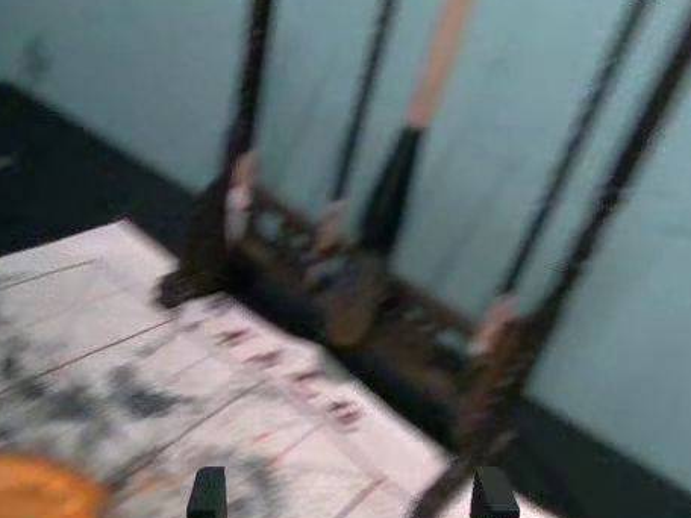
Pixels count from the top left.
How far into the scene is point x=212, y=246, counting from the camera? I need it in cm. 45.9
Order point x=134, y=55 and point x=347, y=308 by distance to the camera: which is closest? point x=347, y=308
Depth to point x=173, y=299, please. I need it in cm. 45.6
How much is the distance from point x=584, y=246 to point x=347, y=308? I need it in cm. 13.8
